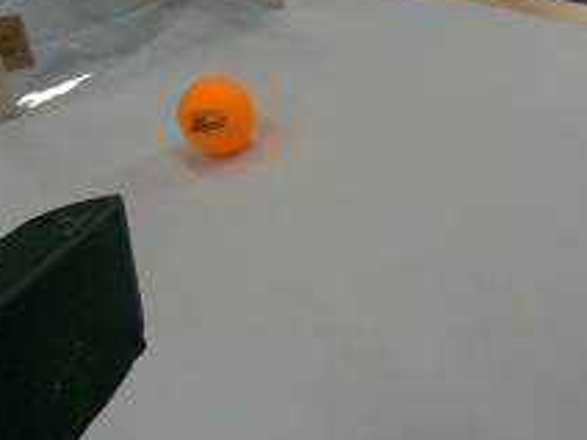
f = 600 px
How far is the spot at (269, 316) to the ball @ (217, 114)?
A) 121 millimeters
B) 60 millimeters

A)

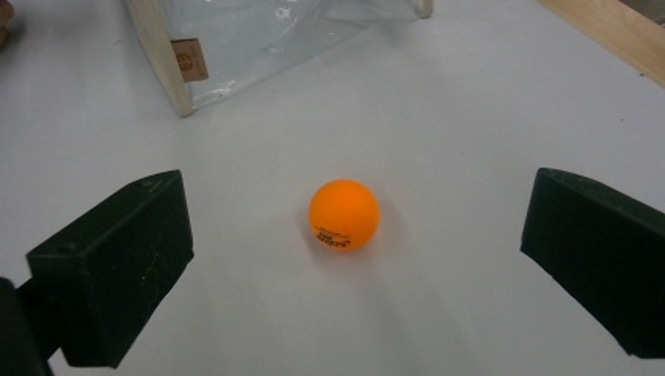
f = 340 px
How far is the spot at (486, 248) to the ball @ (342, 215)?
A) 92 millimeters
B) 366 millimeters
C) 183 millimeters

A)

